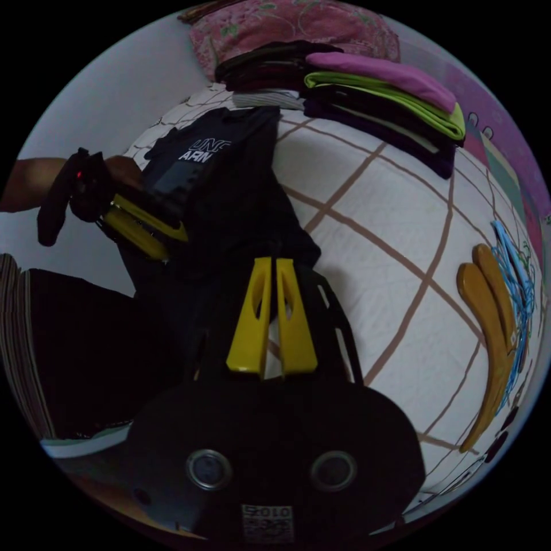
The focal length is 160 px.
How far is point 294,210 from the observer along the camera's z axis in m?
0.295

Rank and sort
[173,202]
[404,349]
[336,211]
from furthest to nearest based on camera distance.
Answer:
[173,202] → [336,211] → [404,349]

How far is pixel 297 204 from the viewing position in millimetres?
299

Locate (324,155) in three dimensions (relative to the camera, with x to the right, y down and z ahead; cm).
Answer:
(12.7, -30.9, 31.6)

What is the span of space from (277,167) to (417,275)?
379 mm

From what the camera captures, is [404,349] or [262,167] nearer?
[404,349]

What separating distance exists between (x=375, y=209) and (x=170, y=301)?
476mm

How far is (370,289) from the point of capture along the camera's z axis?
0.786ft

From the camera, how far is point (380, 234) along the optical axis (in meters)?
0.253

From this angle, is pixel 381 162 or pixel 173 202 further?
pixel 173 202

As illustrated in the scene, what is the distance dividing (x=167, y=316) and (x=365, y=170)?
0.566 m

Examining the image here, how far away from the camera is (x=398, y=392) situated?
0.188 meters

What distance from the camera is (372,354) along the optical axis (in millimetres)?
217

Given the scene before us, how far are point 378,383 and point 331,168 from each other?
0.441 metres

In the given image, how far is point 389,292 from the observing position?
23.1cm

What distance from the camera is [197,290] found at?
11.89 inches

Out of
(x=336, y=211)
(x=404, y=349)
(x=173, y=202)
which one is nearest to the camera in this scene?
(x=404, y=349)

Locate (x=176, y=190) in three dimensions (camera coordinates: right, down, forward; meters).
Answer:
(-0.286, -0.265, 0.384)

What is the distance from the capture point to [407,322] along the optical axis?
0.214 metres

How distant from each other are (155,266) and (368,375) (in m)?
0.513

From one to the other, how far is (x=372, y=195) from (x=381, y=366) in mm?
326

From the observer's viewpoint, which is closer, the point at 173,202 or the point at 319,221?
the point at 319,221

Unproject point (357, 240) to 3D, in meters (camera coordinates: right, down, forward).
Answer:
(0.150, -0.071, 0.260)
